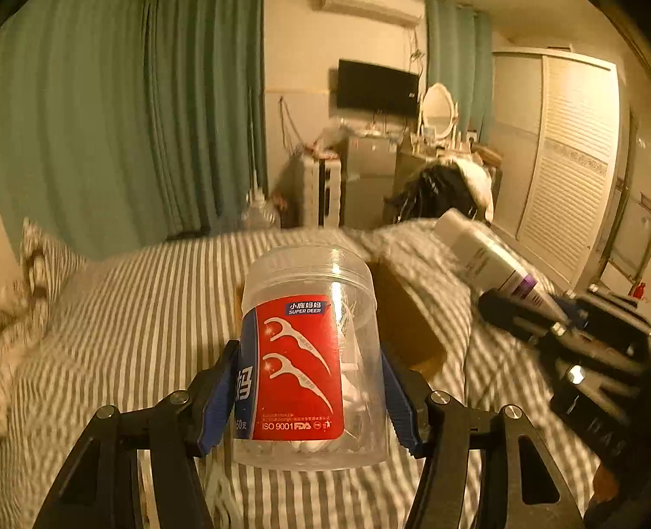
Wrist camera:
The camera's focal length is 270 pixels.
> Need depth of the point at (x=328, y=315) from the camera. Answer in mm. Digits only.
86
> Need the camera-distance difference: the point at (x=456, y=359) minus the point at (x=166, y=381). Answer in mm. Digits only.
62
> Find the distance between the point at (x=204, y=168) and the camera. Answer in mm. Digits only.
1844
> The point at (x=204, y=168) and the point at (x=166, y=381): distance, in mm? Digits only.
1936
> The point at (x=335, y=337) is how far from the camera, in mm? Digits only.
82
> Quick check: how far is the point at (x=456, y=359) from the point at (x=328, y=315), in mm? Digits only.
374
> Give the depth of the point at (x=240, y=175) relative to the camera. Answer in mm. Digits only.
1993
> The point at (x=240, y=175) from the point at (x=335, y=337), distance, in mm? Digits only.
2162
